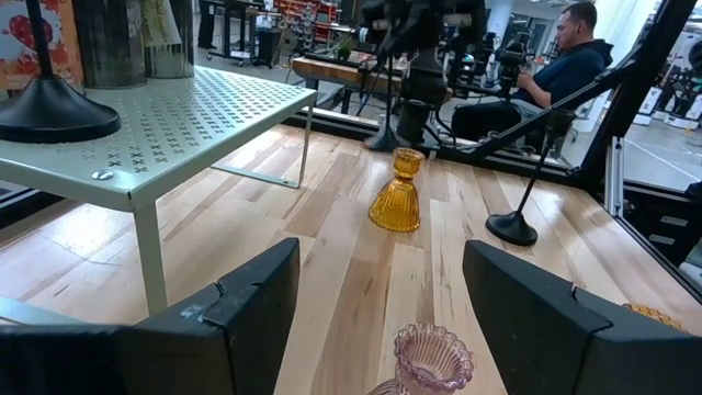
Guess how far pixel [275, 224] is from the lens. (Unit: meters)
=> 0.434
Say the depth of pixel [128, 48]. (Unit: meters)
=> 0.329
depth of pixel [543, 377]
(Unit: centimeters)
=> 7.1
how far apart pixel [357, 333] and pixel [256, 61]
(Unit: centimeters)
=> 370.5
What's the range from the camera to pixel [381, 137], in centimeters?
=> 74.9
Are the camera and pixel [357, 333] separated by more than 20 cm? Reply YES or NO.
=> YES
